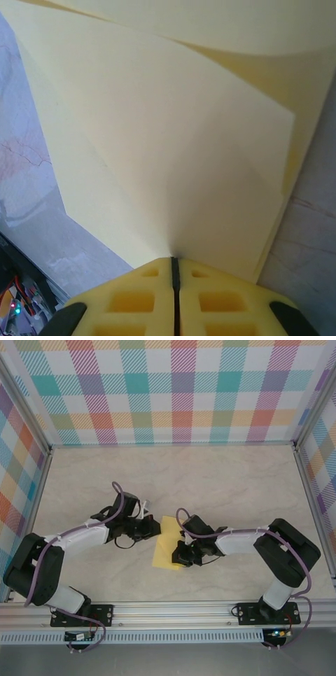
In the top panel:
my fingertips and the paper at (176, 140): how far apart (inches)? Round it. I estimate 2 in.
